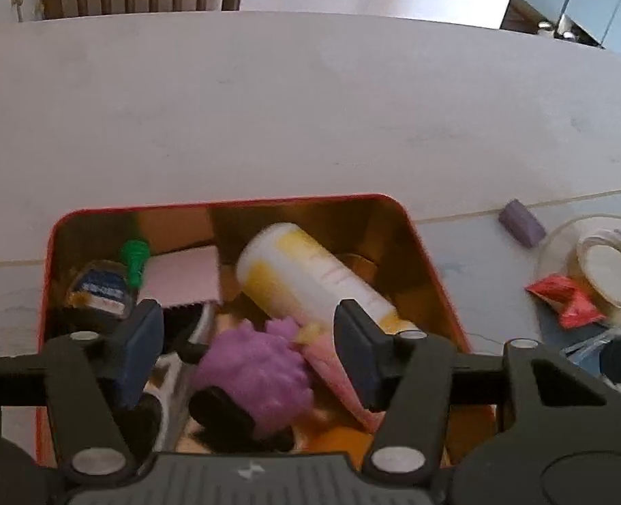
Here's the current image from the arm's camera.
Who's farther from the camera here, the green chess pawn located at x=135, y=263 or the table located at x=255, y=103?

table

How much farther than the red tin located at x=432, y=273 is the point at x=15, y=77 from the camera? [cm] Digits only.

12.5

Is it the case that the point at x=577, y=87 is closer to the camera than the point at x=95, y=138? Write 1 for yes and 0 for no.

0

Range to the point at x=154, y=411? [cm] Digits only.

20.6

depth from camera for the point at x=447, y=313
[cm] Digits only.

23.5

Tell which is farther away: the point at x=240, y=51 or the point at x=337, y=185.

point at x=240, y=51

